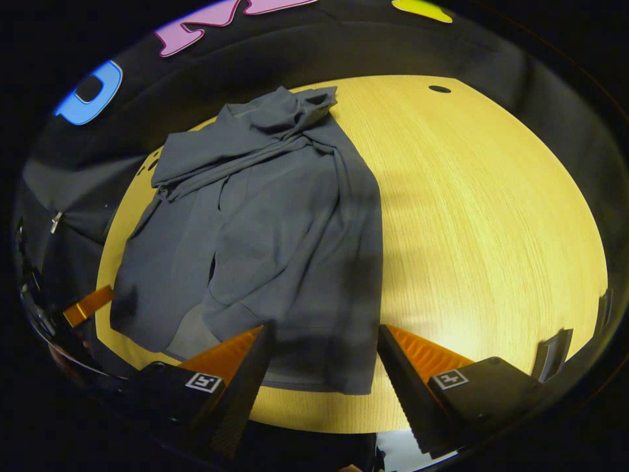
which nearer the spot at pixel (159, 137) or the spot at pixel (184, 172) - the spot at pixel (184, 172)
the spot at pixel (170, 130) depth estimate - 47.6 cm
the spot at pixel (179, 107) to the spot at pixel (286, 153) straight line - 49.7 cm
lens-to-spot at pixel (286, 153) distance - 22.0 cm
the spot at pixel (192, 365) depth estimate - 7.5 cm
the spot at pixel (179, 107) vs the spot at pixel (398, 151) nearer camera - the spot at pixel (398, 151)
